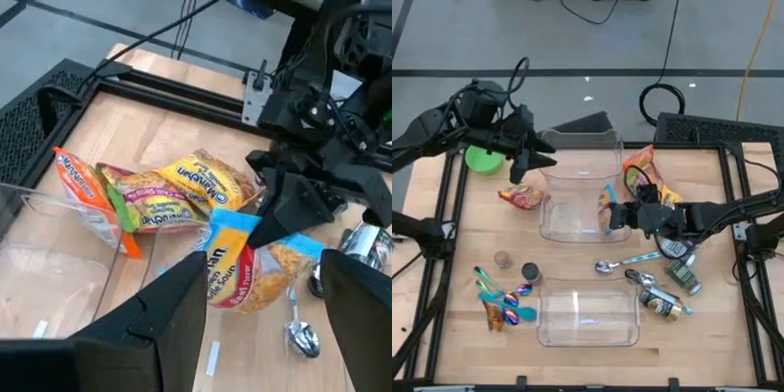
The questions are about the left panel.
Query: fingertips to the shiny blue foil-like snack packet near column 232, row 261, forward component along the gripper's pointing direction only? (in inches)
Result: roughly 7.4 in
